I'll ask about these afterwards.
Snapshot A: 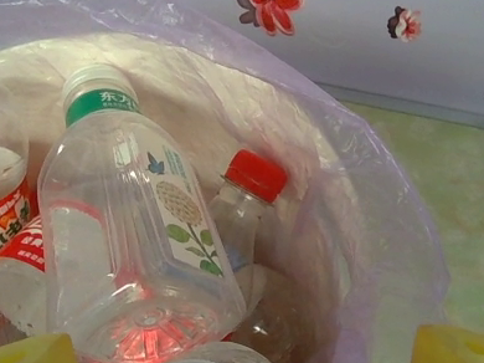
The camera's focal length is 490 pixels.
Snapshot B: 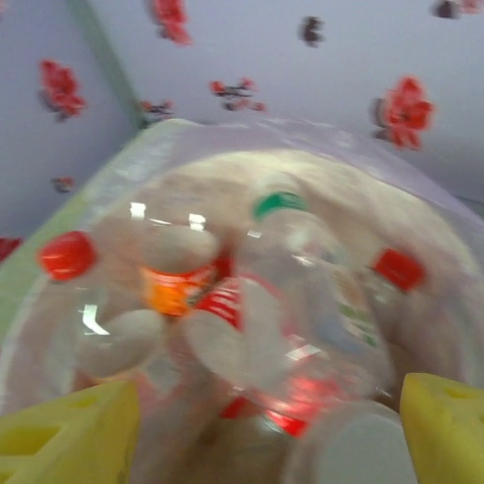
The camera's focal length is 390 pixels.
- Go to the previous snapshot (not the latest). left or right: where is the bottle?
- Left
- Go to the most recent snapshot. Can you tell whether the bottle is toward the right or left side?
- Right
